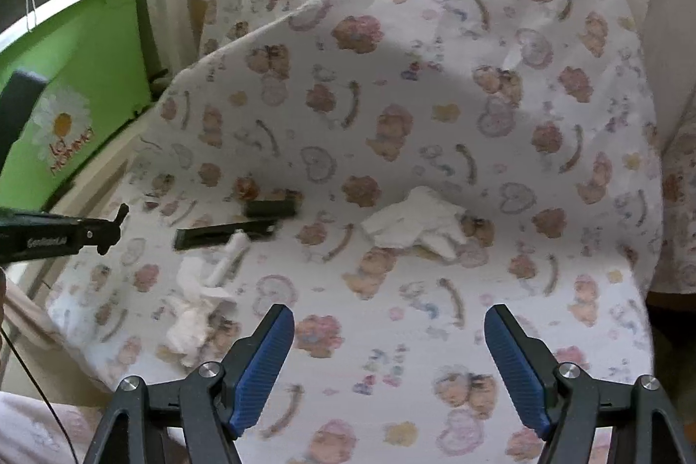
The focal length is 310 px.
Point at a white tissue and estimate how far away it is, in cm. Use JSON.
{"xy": [427, 221], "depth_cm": 23.0}
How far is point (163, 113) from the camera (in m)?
0.228
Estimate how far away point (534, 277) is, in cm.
21.3
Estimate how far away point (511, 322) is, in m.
0.094
